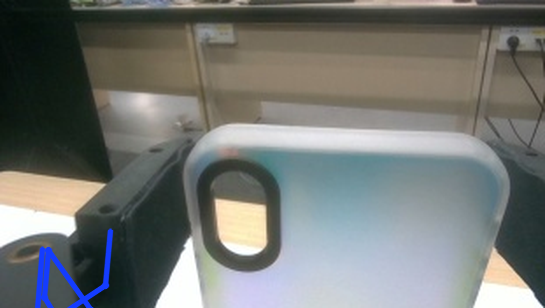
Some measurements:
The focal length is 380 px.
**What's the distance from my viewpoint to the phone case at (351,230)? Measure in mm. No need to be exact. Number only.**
81

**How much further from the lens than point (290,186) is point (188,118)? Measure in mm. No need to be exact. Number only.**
2371

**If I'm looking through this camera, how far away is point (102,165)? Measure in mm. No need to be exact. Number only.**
1516

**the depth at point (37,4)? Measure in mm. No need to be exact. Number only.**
1265

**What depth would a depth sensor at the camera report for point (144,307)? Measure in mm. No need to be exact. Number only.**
79

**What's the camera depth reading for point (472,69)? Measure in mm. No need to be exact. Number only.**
1361

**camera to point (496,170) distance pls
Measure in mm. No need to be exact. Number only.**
73

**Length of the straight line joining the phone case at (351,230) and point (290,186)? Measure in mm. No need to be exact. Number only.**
17

